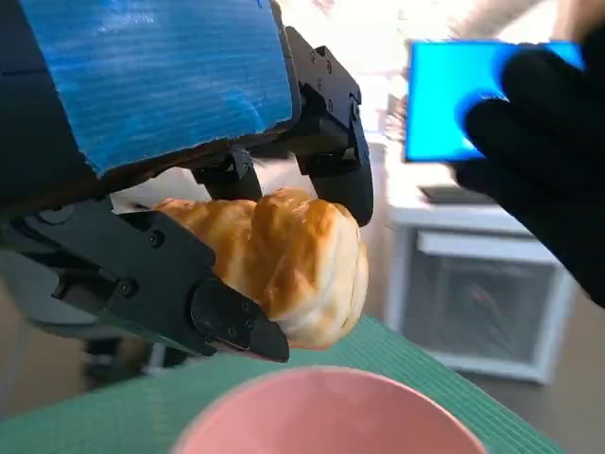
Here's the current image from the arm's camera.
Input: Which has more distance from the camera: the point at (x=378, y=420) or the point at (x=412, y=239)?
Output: The point at (x=412, y=239)
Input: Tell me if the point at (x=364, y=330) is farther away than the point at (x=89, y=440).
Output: Yes
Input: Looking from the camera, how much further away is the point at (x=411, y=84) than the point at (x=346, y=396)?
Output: About 0.734 m
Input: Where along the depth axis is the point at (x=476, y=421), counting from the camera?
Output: About 0.374 m
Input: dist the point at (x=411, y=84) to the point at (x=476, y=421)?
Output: About 0.884 m
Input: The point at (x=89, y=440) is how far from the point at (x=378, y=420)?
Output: About 0.272 m
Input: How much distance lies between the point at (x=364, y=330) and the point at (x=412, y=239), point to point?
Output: About 0.608 m
